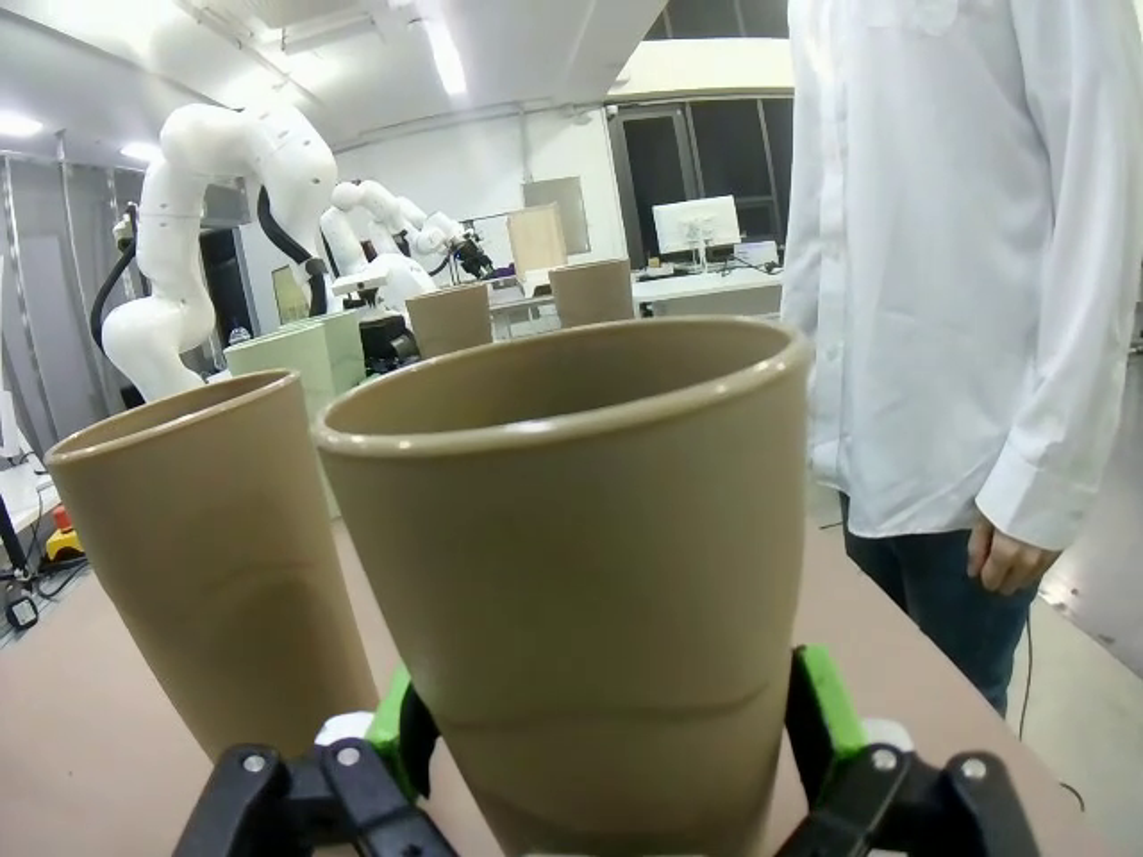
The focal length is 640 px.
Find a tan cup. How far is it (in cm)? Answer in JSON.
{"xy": [563, 570], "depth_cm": 6.9}
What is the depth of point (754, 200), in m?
5.927
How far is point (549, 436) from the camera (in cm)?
6.3
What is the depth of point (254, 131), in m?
0.803
